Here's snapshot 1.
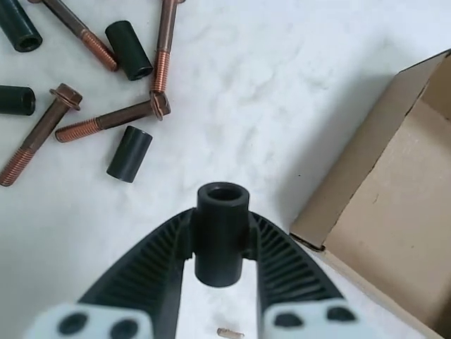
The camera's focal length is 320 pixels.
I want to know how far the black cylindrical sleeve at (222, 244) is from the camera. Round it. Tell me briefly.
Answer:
5 in, roughly.
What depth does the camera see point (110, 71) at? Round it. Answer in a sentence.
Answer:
It's 8 in away.
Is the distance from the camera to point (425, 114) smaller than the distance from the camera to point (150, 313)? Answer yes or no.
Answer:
No.
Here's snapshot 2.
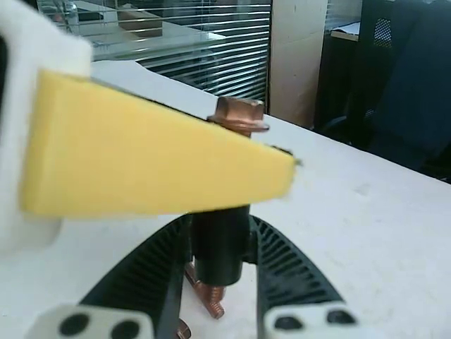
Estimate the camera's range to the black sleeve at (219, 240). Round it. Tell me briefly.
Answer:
About 5 in.
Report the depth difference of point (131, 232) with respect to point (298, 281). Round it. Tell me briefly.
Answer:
Roughly 8 in farther from the camera.
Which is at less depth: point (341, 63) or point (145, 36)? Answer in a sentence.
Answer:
Point (145, 36) is nearer the lens.
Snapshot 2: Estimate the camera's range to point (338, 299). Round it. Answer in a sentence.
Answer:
The depth is 3 in.
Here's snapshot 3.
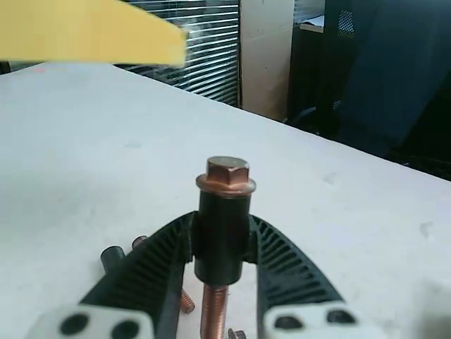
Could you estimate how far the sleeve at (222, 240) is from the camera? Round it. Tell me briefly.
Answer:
About 5 in from the camera.
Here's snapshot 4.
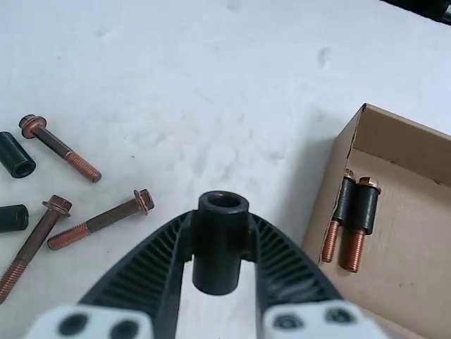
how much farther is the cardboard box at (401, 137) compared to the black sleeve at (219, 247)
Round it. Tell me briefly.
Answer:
About 6 in.
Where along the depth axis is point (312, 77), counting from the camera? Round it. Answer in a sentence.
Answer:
It's roughly 13 in from the lens.
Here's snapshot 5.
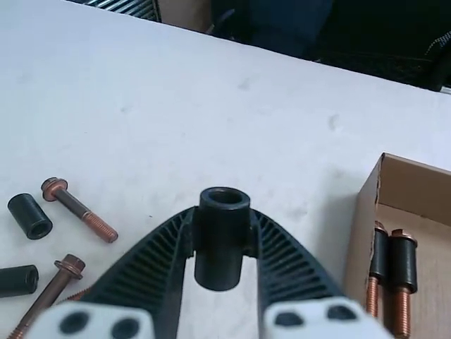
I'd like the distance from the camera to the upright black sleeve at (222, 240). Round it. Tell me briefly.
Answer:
Looks like 5 in.
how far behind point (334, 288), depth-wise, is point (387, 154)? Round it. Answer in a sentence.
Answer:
Depth difference is 6 in.
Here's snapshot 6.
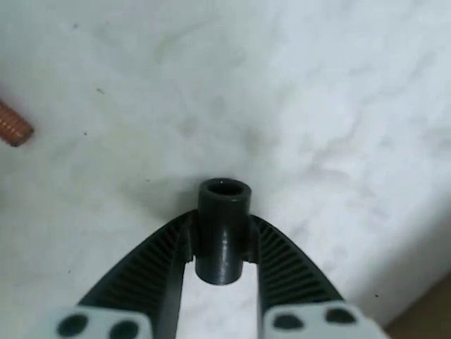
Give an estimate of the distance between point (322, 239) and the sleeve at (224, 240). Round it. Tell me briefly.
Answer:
Roughly 2 in.
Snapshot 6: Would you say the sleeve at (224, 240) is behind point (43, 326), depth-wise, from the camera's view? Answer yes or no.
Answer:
Yes.
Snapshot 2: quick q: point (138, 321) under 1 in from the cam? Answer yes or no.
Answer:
No.
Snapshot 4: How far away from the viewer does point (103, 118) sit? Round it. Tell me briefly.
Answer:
About 11 in from the camera.
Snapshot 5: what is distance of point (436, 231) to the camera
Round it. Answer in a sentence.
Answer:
It's roughly 10 in from the lens.
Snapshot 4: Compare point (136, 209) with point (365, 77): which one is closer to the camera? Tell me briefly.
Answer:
Point (136, 209), it seems.
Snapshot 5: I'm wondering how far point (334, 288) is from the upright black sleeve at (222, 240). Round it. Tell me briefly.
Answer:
2 in
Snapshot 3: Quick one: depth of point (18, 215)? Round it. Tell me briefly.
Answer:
Somewhere near 12 in.
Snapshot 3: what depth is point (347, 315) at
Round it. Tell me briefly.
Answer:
Around 3 in.
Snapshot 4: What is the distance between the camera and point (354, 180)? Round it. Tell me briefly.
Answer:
11 in.
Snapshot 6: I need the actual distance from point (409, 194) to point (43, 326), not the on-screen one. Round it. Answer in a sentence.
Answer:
My estimate is 5 in.
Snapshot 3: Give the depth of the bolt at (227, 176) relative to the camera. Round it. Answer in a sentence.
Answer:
The camera is 4 in from the bolt at (227, 176).
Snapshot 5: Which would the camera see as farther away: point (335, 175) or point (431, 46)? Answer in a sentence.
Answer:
Point (431, 46) lies farther out.
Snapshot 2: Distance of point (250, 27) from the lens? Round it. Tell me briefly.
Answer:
47 in or so.
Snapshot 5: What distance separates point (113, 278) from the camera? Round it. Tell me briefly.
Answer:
Looks like 4 in.
